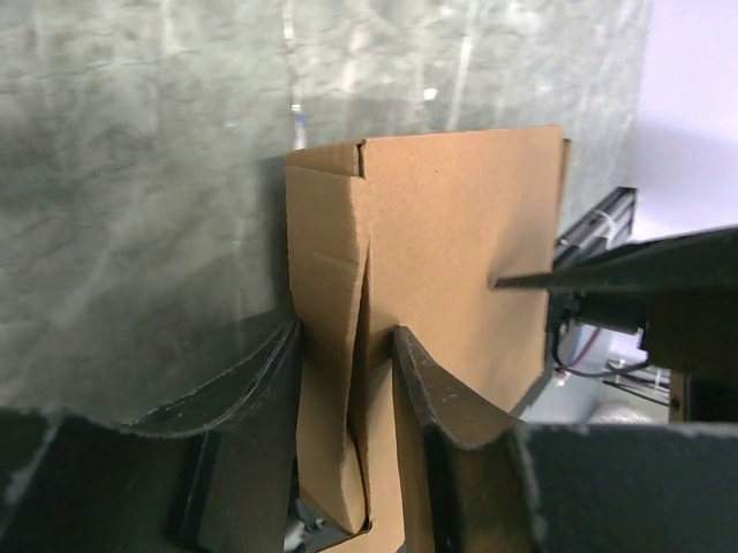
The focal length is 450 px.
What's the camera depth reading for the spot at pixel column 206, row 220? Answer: The camera is 13.5 cm from the spot at pixel column 206, row 220.
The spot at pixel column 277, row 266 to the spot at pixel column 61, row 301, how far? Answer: Estimated: 6.7 cm.
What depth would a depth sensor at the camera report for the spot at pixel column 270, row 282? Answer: Close to 15.9 cm.
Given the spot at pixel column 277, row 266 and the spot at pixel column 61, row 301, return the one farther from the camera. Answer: The spot at pixel column 277, row 266 is the more distant one.
